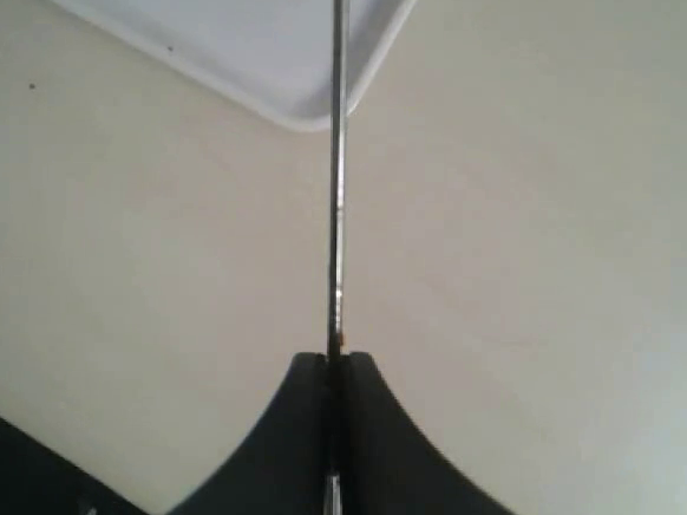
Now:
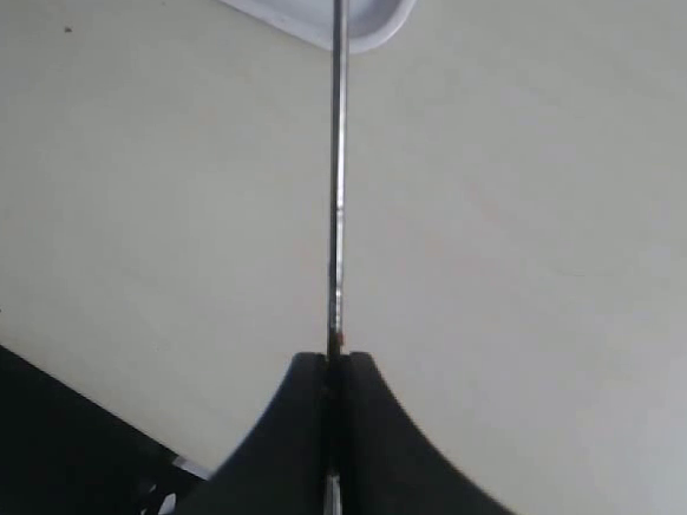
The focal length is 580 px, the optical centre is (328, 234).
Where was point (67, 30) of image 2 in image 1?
[31, 86]
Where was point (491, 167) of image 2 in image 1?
[424, 241]
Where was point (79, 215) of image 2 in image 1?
[34, 262]
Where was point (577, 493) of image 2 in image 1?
out of view
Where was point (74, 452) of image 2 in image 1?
[16, 483]
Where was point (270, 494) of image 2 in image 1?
on the gripper
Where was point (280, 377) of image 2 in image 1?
[219, 423]
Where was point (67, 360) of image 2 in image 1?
[14, 399]
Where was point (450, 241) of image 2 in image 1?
[384, 306]
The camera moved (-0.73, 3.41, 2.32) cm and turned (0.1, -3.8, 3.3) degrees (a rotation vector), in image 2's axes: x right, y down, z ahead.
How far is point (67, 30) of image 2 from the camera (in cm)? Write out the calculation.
In image 1: (31, 86)
Lens distortion: small
Corrected for the turn = (31, 86) rotated by (-0.1, 3.8, -3.3) degrees = (70, 107)
Shift in y = 107 − 30 = 77 px
Pixels from centre = 107 − 234 = -127 px
Depth = (focal length × move down − pixels from centre × move ahead) ÷ shift = (580 × 3.41 − (-127) × 2.32) ÷ 77 = (1977.8 − (-294.64)) ÷ 77 = 2272.44 ÷ 77 = 29.5 cm
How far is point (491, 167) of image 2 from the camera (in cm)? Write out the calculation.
In image 1: (424, 241)
Lens distortion: small
Corrected for the turn = (424, 241) rotated by (-0.1, 3.8, -3.3) degrees = (464, 235)
Shift in y = 235 − 167 = 68 px
Pixels from centre = 235 − 234 = 1 px
Depth = (focal length × move down − pixels from centre × move ahead) ÷ shift = (580 × 3.41 − 1 × 2.32) ÷ 68 = (1977.8 − 2.32) ÷ 68 = 1975.48 ÷ 68 = 29.1 cm
